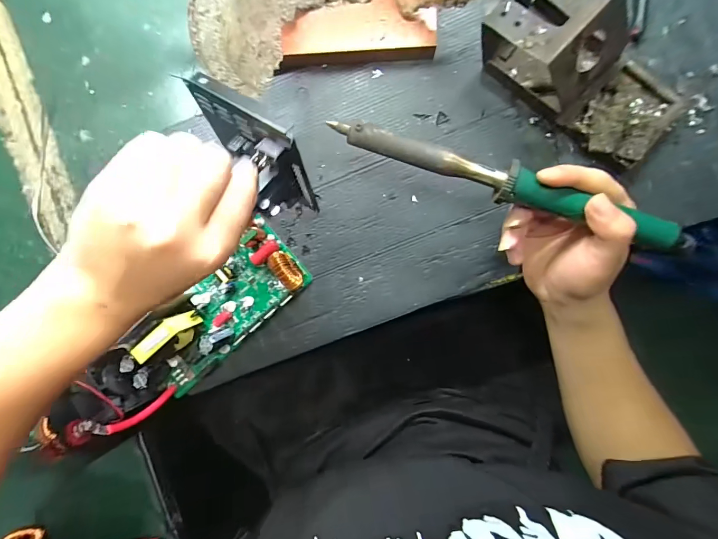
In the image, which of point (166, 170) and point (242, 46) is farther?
point (242, 46)

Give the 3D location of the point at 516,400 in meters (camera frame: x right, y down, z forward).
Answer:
(0.192, 0.160, 0.436)

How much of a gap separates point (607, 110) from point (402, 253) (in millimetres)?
217

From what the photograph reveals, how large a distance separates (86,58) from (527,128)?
436 mm

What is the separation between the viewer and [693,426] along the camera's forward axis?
78.5 centimetres

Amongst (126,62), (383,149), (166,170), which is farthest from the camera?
(126,62)

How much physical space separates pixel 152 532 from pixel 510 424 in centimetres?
42.6

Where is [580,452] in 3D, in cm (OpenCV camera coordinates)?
(22.9, 18.8, 36.9)

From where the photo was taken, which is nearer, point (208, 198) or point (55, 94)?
point (208, 198)

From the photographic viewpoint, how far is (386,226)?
349 millimetres

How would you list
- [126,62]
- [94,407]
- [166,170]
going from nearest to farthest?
[166,170], [94,407], [126,62]

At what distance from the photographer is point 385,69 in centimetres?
34.2

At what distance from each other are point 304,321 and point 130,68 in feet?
0.997

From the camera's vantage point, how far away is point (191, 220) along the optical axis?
0.198 metres

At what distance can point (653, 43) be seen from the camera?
1.078 feet

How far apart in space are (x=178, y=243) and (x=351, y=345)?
1.251 ft

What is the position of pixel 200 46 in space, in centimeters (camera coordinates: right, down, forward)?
(-10.2, -14.4, 23.1)

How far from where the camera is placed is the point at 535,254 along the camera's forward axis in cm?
32.2

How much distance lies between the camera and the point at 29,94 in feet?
1.197

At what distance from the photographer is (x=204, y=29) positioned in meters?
0.221

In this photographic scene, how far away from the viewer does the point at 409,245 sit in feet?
1.147

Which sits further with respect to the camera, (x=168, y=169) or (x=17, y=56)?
(x=17, y=56)

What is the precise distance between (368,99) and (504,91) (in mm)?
129
